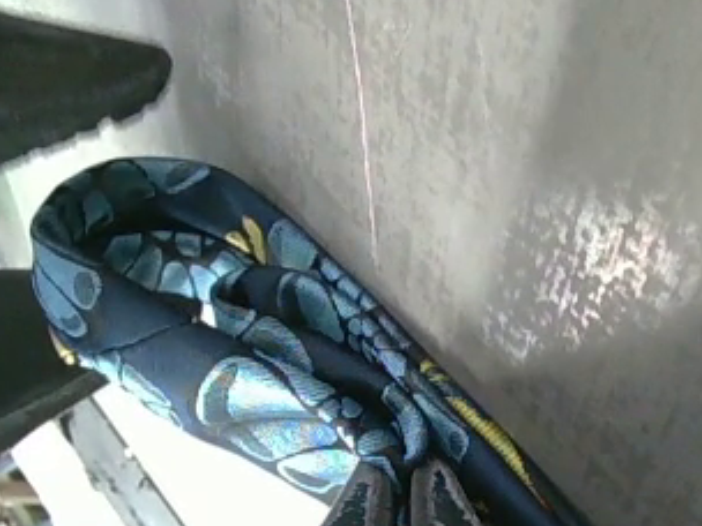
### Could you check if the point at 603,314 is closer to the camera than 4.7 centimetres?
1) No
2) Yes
1

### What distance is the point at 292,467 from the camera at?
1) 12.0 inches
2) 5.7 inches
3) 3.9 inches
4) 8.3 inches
2

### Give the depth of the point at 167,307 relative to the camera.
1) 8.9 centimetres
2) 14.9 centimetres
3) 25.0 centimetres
2

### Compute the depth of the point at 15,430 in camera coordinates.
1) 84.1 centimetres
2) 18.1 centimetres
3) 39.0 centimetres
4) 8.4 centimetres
2

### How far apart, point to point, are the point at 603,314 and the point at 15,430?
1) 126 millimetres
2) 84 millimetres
1

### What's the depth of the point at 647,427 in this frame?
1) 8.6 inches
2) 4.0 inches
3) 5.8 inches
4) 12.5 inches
2

